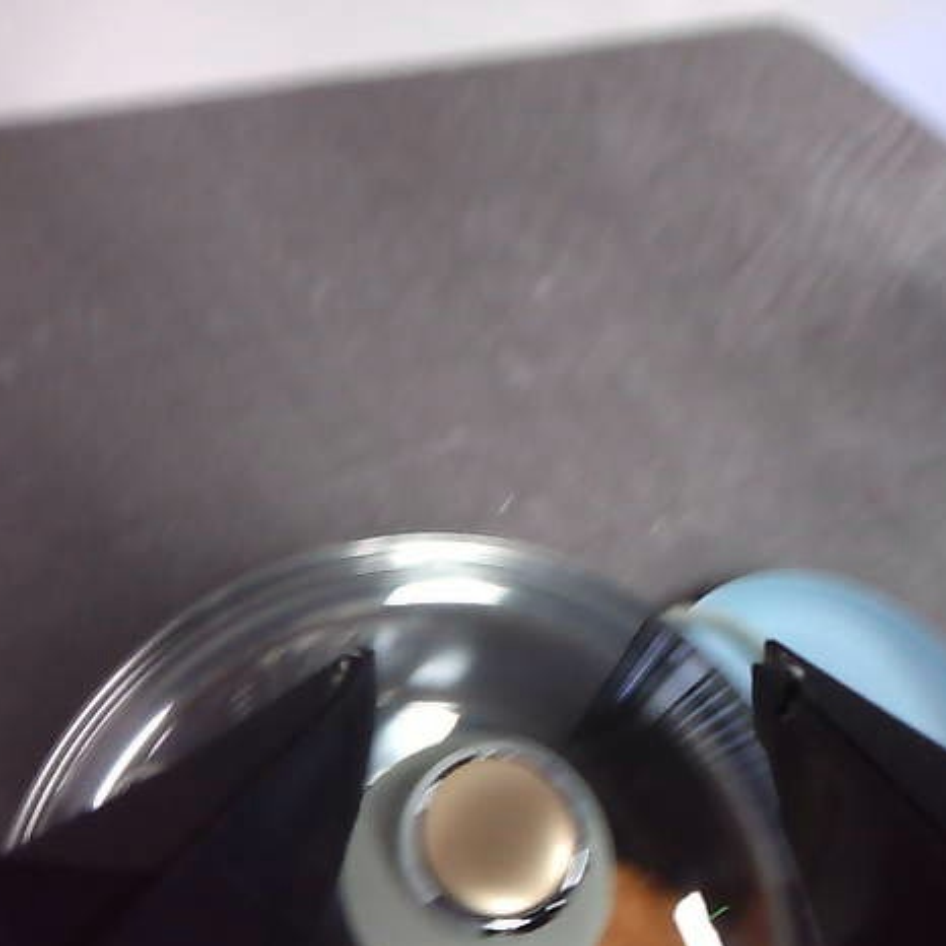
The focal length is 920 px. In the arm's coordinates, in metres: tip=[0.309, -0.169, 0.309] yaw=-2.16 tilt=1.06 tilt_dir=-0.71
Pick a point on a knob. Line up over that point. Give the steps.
Knob: at (494, 841)
Going straight down, the gripper lands at: (472, 895)
Offset right in the picture ≈ 0.004 m
Offset up in the picture ≈ 0.012 m
Picture right, in the arm's axes = (cos(yaw), sin(yaw)) = (cos(-2.16), sin(-2.16)) = (-0.556, -0.831)
Picture up, in the arm's axes = (-sin(yaw), cos(yaw)) = (0.831, -0.556)
Move = offset right × picture right + offset up × picture up = 0.004 × (-0.556, -0.831) + 0.012 × (0.831, -0.556) = (0.008, -0.010) m
Goal = tip + move = (0.309, -0.169) + (0.008, -0.010) = (0.317, -0.179) m
Distance to move = √(0.008² + (-0.010)²) = 0.013 m
Lined up before the move (within 0.02 m)? 0.013 < 0.02, so yes
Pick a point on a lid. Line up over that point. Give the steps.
Lid: at (392, 632)
Going straight down, the gripper lands at: (472, 895)
Offset right in the picture ≈ -0.028 m
Offset up in the picture ≈ 0.119 m
Picture right, in the arm's axes = (cos(yaw), sin(yaw)) = (cos(-2.16), sin(-2.16)) = (-0.556, -0.831)
Picture up, in the arm's axes = (-sin(yaw), cos(yaw)) = (0.831, -0.556)
Move = offset right × picture right + offset up × picture up = -0.028 × (-0.556, -0.831) + 0.119 × (0.831, -0.556) = (0.114, -0.043) m
Goal = tip + move = (0.309, -0.169) + (0.114, -0.043) = (0.423, -0.212) m
Distance to move = √(0.114² + (-0.043)²) = 0.122 m
Lined up before the move (within 0.02 m)? 0.122 ≥ 0.02, so no
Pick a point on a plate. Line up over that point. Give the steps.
Plate: at (857, 658)
Going straight down, the gripper lands at: (472, 895)
Offset right in the picture ≈ 0.226 m
Offset up in the picture ≈ 0.191 m
Picture right, in the arm's axes = (cos(yaw), sin(yaw)) = (cos(-2.16), sin(-2.16)) = (-0.556, -0.831)
Picture up, in the arm's axes = (-sin(yaw), cos(yaw)) = (0.831, -0.556)
Move = offset right × picture right + offset up × picture up = 0.226 × (-0.556, -0.831) + 0.191 × (0.831, -0.556) = (0.033, -0.294) m
Goal = tip + move = (0.309, -0.169) + (0.033, -0.294) = (0.342, -0.463) m
Distance to move = √(0.033² + (-0.294)²) = 0.296 m
Lined up before the move (within 0.02 m)? 0.296 ≥ 0.02, so no
